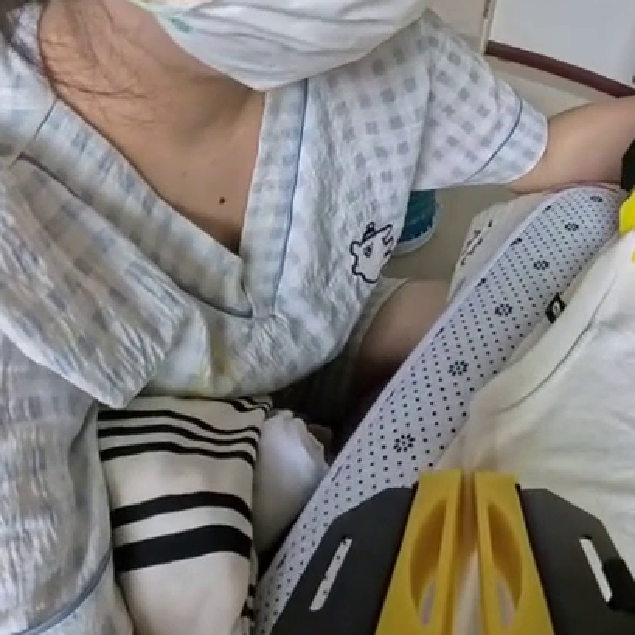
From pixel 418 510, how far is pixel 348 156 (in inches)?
11.55

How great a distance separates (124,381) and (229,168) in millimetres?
143

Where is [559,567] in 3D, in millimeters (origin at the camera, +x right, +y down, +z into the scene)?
(46, 47, 65)

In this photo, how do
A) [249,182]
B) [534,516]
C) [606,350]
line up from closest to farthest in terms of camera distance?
[534,516]
[606,350]
[249,182]

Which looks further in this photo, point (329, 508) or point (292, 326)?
point (292, 326)

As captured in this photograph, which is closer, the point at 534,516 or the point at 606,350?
the point at 534,516

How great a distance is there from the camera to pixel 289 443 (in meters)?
0.278

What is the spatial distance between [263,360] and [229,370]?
1.32 inches

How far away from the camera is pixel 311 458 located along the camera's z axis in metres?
0.274

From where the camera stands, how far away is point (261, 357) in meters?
0.333

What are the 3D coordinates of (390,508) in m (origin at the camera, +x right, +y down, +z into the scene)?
(0.016, 0.044, 0.096)

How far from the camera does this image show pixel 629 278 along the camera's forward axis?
0.245 m

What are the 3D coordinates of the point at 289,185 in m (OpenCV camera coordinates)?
(-0.022, -0.091, 0.314)

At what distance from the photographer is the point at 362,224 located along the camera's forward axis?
368 millimetres

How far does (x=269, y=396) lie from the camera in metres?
0.367

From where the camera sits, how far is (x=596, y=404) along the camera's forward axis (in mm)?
194

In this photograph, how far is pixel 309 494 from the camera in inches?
10.17

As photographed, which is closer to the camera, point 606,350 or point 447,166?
point 606,350

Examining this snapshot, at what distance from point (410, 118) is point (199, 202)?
0.571 feet

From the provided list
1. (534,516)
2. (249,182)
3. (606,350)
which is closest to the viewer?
(534,516)

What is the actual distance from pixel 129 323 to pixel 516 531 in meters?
0.205

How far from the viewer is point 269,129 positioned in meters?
0.291

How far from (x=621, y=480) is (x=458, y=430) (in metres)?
0.089
